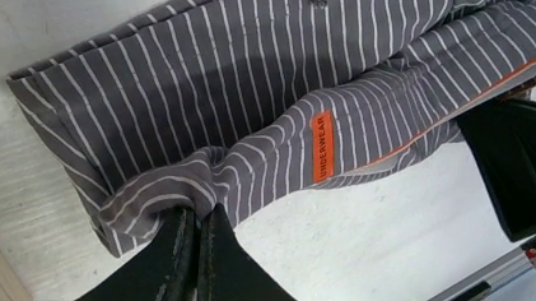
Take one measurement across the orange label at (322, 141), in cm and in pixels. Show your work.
Real span ~ 2.7 cm
Edge pixels: (321, 113), (324, 179)
Span in the image = sqrt((324 - 321)**2 + (179 - 113)**2) = 66 px
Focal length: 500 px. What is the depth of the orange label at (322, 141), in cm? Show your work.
Depth = focal length * real span / span in the image = 500 * 2.7 / 66 = 20.5 cm
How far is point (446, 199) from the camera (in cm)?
38.4
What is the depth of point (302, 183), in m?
0.196
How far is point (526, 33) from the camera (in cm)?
22.6
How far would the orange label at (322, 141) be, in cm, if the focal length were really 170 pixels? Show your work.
Depth = focal length * real span / span in the image = 170 * 2.7 / 66 = 7.0 cm
